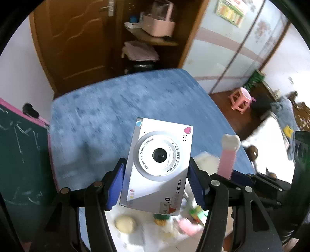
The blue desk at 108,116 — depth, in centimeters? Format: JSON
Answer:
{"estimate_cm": 35.3}
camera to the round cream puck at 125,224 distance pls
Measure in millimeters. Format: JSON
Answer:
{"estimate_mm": 211}
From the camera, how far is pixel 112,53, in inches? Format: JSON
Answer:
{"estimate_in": 41.2}
